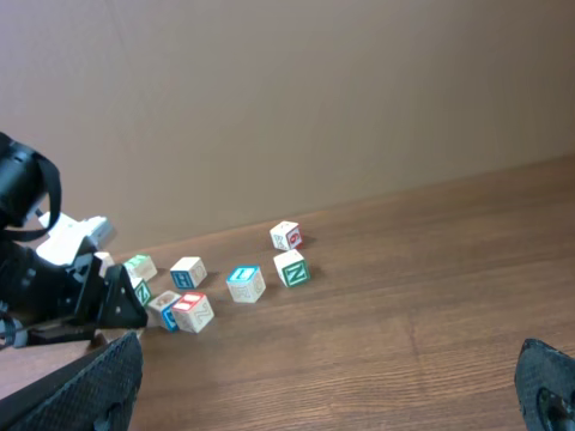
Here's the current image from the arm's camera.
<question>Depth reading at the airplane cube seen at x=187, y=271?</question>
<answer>About 48.8 cm</answer>
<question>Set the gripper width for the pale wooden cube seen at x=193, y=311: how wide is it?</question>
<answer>About 4.2 cm</answer>
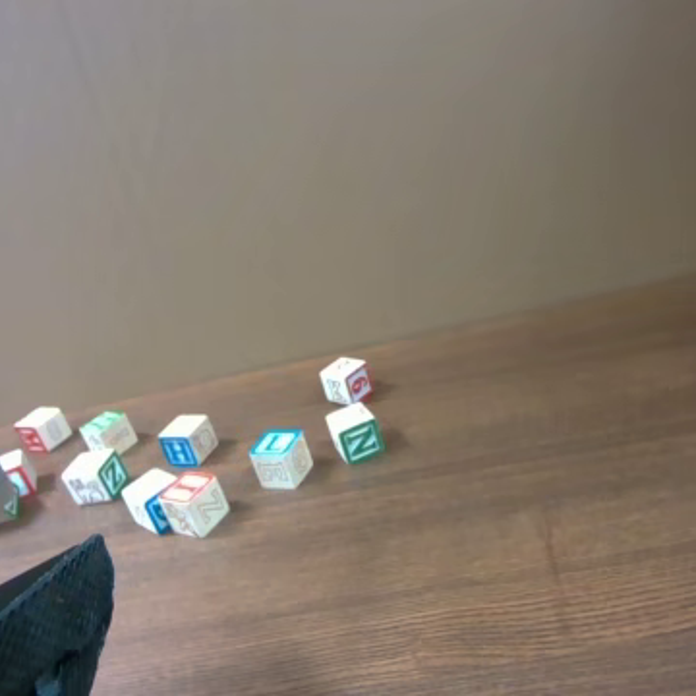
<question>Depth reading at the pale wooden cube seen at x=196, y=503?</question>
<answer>About 41.1 cm</answer>
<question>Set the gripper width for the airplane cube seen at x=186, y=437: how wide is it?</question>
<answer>About 4.3 cm</answer>
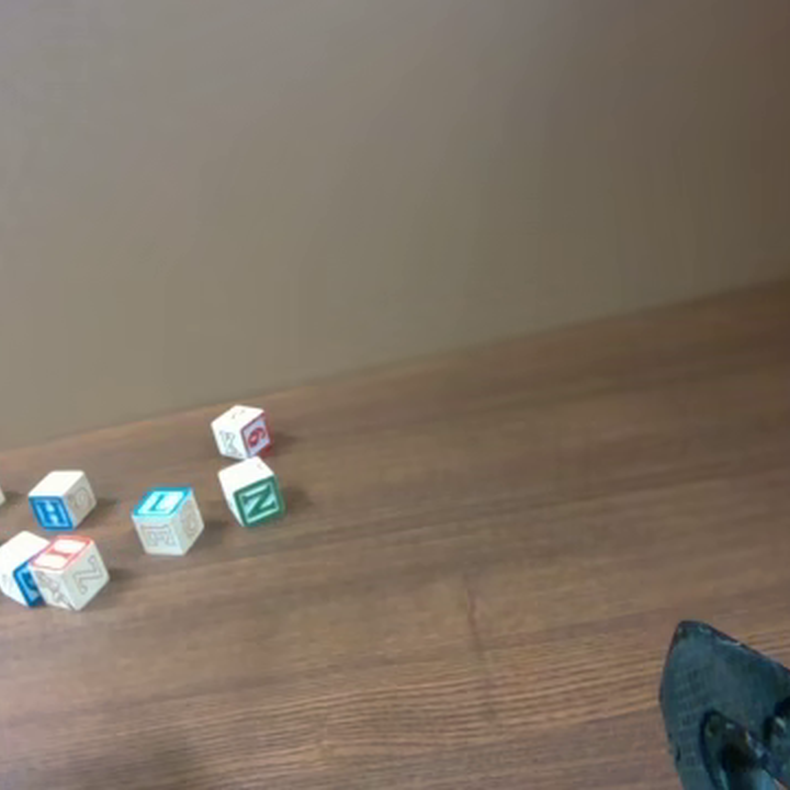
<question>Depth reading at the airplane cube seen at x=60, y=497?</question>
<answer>About 48.8 cm</answer>
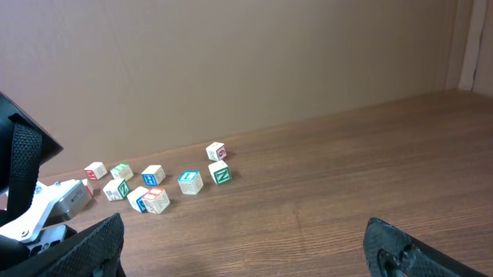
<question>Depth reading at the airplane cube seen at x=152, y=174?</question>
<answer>About 48.8 cm</answer>
